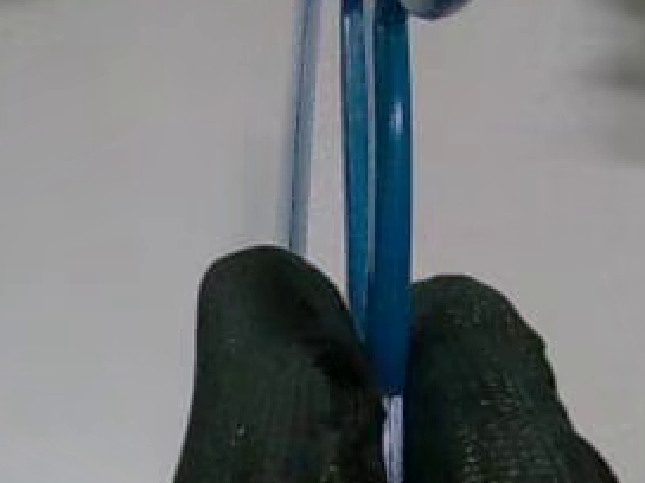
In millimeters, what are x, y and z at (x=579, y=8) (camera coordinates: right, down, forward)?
(119, -108, 452)

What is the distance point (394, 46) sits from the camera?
91mm

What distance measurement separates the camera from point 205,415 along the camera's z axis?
7.0 cm

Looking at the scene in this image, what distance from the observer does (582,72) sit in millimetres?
404

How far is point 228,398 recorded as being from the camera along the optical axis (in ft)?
0.227

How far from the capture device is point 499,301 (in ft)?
0.286

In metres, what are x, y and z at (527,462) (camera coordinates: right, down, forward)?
(0.014, 0.015, 0.066)

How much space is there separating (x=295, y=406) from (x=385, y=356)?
1.7cm

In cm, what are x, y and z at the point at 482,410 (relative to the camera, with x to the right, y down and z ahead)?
(1.2, 1.2, 7.1)

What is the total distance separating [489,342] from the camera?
7.9 cm

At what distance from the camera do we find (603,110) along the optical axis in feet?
1.236

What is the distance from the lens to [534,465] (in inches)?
2.61

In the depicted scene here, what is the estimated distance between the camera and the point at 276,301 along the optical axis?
78mm
